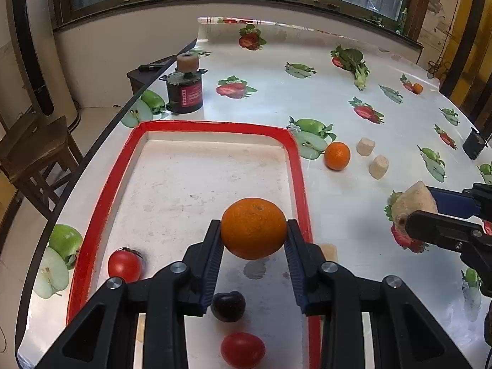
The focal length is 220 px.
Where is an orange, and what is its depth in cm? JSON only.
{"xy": [253, 224], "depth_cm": 10.5}
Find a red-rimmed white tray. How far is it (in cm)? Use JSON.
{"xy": [176, 175], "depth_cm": 24.8}
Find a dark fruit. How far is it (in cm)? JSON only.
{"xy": [227, 306], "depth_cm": 14.3}
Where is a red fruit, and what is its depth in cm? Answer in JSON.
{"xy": [124, 263], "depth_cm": 14.9}
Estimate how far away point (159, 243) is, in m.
0.191
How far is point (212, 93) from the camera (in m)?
0.381
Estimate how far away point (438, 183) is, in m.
0.286
